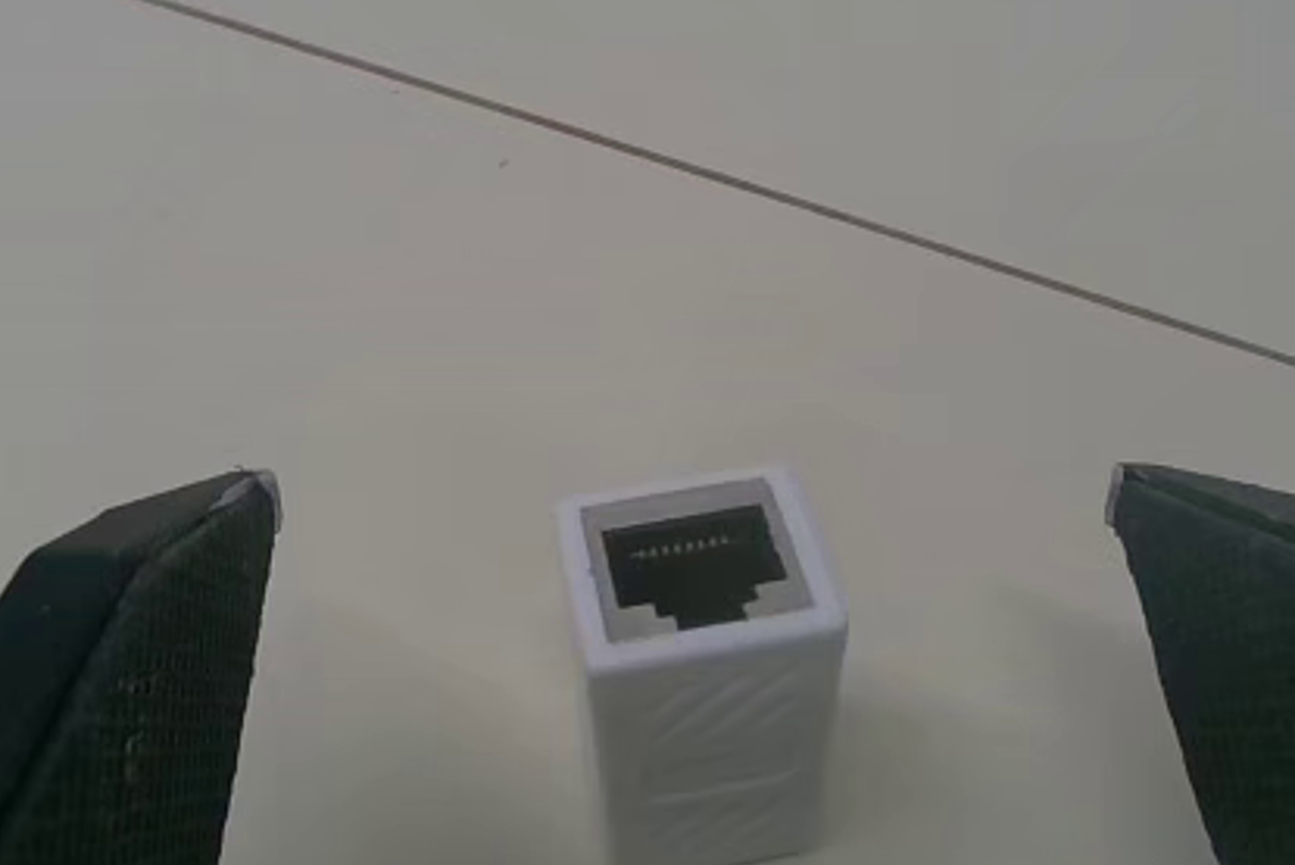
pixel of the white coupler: (700, 666)
